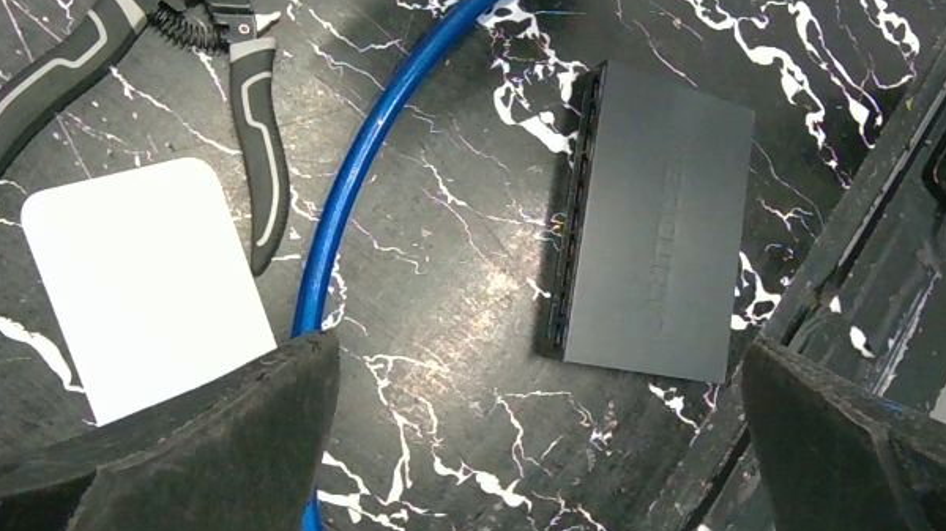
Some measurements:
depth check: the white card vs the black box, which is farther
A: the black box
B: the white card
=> A
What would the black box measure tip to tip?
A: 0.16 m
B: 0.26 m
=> A
